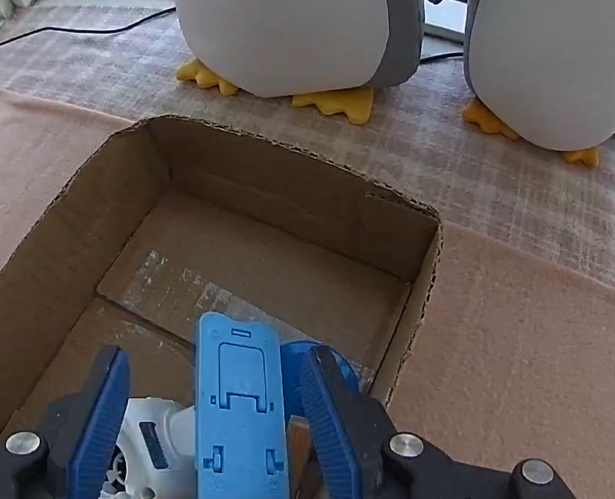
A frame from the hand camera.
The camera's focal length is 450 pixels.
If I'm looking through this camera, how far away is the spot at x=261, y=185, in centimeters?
Approximately 23.0 centimeters.

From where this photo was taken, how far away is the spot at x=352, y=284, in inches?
I'd say 9.1 inches.

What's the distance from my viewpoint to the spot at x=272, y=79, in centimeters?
Depth: 28.8 centimeters.

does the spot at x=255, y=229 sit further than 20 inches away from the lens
Nope

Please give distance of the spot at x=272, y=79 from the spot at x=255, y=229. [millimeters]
Roughly 109 millimeters.

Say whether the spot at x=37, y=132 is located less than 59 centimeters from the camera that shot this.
Yep

